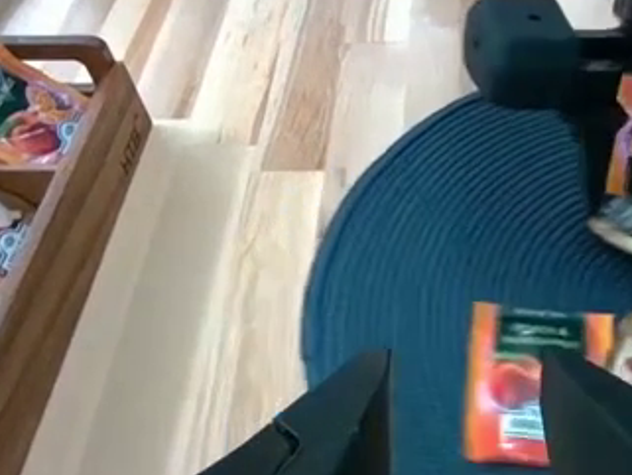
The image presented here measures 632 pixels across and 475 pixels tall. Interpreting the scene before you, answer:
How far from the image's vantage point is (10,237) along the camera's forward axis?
0.33 m

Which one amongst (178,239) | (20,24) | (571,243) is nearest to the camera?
(571,243)

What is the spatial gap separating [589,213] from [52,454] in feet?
0.93

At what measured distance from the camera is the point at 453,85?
407 millimetres

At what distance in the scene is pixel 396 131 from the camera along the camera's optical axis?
38.9cm

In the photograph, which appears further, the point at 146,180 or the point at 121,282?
the point at 146,180

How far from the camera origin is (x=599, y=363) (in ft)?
0.90

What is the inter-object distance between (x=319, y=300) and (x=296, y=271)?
0.077 ft

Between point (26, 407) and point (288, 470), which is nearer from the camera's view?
point (288, 470)

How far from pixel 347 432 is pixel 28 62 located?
0.42 meters

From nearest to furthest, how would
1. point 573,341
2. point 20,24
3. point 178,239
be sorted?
point 573,341 → point 178,239 → point 20,24

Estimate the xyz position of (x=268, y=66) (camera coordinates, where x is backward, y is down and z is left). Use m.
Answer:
(-0.445, -0.115, 0.030)

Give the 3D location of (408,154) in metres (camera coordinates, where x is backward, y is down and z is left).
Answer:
(-0.375, -0.049, -0.055)

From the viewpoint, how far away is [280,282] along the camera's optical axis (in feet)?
1.10

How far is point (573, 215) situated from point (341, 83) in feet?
0.58

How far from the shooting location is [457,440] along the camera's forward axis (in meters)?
0.27

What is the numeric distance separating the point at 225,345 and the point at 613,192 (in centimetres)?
21.4

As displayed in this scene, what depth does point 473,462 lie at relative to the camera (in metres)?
0.26

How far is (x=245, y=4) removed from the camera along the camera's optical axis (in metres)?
0.49

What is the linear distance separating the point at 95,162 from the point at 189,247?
6.6 centimetres

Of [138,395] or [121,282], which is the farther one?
[121,282]

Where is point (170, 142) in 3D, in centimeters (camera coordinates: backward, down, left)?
(-41.3, -5.7, 8.7)

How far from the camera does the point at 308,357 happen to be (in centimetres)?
30.6
